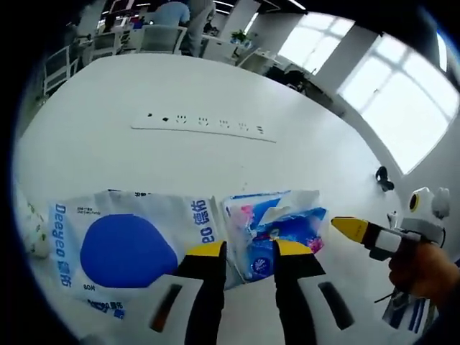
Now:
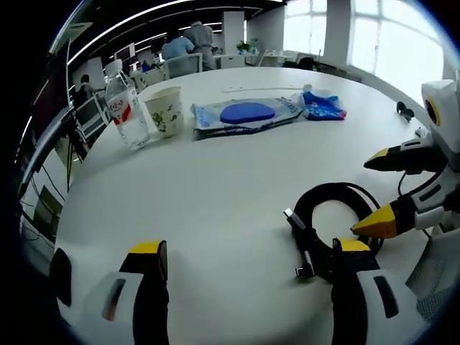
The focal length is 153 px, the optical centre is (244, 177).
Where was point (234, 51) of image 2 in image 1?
[228, 37]
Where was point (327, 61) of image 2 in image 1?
[317, 82]
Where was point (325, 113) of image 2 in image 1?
hidden
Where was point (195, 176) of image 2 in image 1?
out of view
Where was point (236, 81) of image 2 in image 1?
[178, 93]
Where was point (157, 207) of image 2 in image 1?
out of view
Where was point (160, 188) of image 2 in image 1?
out of view
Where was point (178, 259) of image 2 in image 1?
out of view
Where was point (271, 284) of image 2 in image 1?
out of view
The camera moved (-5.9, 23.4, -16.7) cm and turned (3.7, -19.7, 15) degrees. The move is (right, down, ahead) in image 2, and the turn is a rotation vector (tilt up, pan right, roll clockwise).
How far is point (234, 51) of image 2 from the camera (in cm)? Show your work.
Match in image 1: (228, 37)
Lens distortion: too large to triangulate
Depth: about 389.7 cm
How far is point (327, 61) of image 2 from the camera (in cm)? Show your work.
Match in image 1: (317, 82)
Lens distortion: too large to triangulate
Depth: about 202.8 cm
